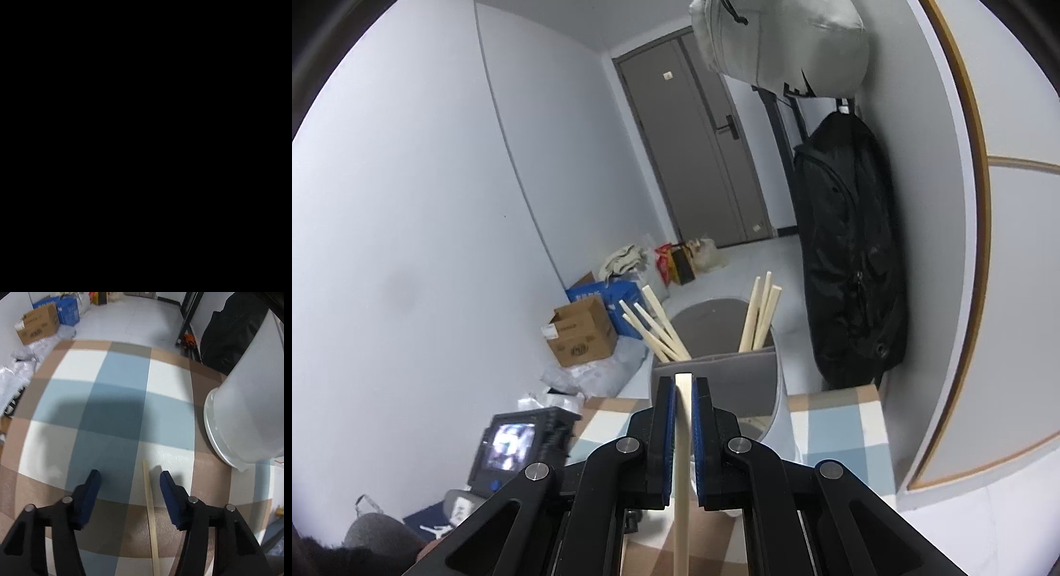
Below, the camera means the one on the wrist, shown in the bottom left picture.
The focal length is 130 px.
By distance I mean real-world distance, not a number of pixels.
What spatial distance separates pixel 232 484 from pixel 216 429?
7.9cm

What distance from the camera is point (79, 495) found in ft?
0.24

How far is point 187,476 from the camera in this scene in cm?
13.0

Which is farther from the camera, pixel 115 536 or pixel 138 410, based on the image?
pixel 138 410

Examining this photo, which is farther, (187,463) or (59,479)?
(187,463)

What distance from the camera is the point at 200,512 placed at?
6.4 cm

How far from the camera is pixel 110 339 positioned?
2.378 feet

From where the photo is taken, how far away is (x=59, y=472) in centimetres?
10.7

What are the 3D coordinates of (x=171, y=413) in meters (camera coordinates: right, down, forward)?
(0.033, -0.023, 0.149)

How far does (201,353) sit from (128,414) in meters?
0.45

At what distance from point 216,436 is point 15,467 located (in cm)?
22.3

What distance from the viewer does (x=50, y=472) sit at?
105 millimetres

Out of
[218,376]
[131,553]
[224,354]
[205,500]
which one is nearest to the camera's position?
[131,553]

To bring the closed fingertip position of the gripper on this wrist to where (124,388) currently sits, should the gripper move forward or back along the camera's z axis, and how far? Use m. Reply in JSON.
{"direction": "forward", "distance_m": 0.020}

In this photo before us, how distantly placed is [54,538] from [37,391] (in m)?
0.17

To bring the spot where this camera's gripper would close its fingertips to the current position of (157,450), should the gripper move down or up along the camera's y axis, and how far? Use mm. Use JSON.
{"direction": "up", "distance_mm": 25}

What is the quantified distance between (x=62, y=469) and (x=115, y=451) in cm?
5.5

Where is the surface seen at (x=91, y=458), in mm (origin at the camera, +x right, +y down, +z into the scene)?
(-47, 23, 118)

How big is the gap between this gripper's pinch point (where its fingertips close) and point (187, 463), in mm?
62

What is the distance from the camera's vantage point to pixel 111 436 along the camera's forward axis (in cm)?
12.8

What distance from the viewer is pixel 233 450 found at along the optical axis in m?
0.12

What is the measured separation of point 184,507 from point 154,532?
63mm

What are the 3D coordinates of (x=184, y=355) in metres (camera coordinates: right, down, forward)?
(0.291, -0.512, 0.746)

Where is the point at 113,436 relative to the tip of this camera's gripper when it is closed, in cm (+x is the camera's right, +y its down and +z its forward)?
(-1.5, -3.9, 0.1)

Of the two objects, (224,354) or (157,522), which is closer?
(157,522)

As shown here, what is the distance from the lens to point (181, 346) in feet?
2.54

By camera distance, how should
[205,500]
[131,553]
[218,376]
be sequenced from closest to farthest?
[131,553]
[205,500]
[218,376]
